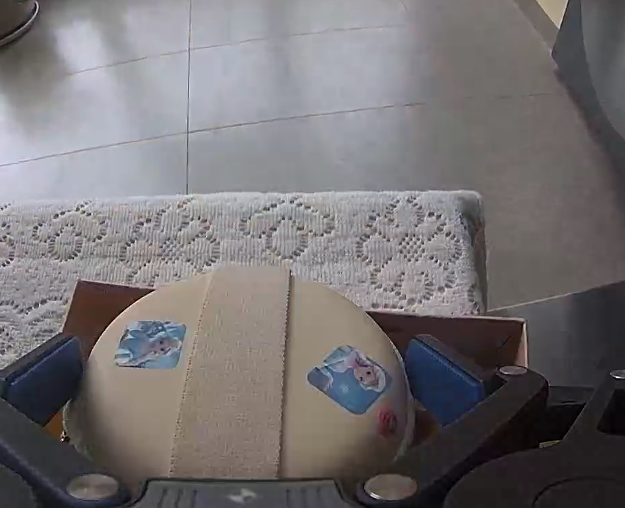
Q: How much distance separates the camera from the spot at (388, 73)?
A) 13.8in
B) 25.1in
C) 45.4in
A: C
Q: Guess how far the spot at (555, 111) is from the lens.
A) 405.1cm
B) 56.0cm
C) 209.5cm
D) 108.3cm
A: D
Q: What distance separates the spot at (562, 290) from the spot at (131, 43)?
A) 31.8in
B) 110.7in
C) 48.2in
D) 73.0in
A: C
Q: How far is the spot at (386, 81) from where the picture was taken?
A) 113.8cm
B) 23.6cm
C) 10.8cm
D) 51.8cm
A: A
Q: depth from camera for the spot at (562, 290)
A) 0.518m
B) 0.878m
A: B
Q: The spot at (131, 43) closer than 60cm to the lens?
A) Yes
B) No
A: B
